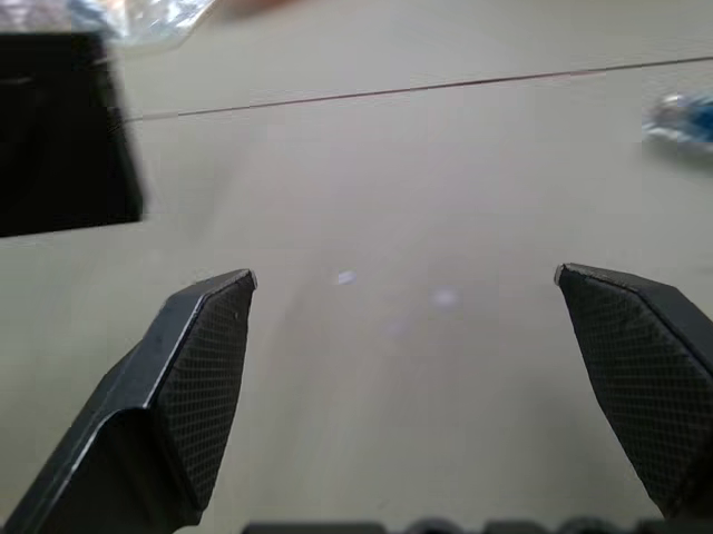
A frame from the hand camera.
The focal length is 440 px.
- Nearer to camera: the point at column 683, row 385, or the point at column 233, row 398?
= point at column 683, row 385
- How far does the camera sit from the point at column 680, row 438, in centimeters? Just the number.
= 6
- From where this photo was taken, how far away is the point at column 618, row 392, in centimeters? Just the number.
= 8
